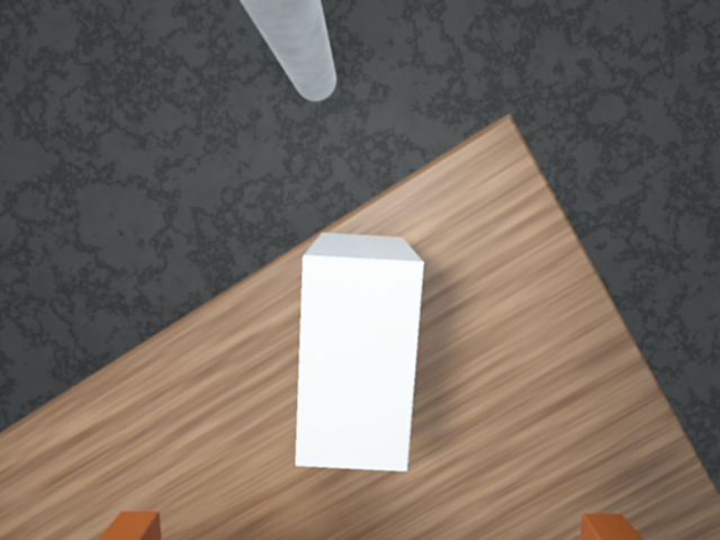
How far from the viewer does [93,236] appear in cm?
109.4

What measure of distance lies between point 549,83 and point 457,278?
3.049ft

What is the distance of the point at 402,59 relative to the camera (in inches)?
40.60

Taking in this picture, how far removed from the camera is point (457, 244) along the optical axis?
10.91 inches

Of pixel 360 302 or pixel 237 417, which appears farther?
pixel 237 417

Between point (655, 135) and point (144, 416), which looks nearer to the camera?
point (144, 416)

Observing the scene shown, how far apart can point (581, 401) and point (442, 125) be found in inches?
33.78

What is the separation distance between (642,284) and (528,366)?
0.992 m

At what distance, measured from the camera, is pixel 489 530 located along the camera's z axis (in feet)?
1.011

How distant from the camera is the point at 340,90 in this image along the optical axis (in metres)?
1.042

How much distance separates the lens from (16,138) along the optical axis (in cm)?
105.7

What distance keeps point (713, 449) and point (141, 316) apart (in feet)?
4.634

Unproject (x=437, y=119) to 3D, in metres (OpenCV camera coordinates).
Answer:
(0.167, -0.326, 1.052)

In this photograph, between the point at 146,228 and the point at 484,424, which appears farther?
the point at 146,228

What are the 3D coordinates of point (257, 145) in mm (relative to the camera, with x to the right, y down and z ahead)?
(-225, -272, 1061)

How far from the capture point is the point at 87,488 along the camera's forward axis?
0.303 m

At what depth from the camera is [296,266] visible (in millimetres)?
279
